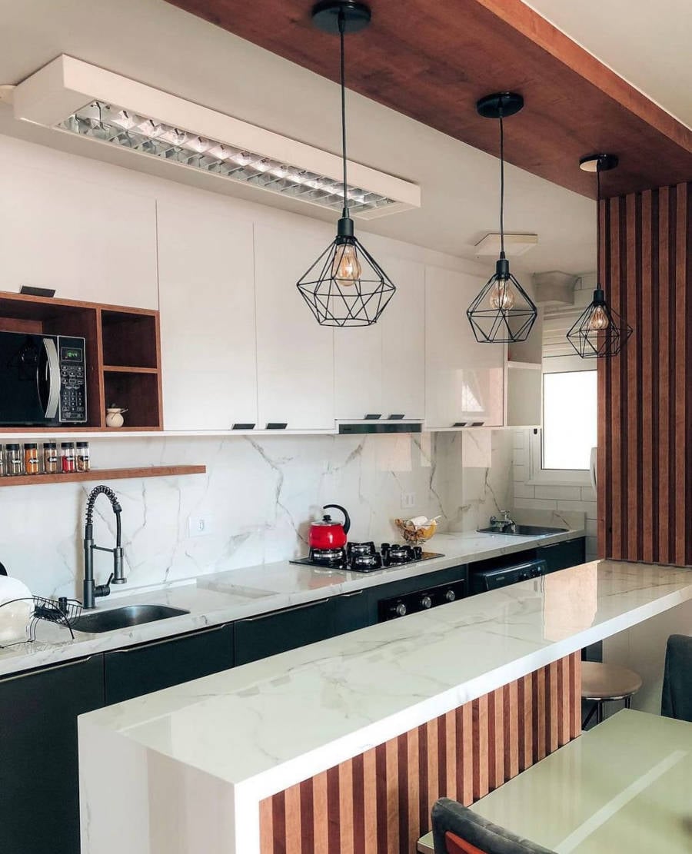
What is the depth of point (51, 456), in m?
2.895
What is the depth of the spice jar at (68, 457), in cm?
290.0
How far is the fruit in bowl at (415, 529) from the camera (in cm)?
438.7
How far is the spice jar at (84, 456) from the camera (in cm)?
295.1
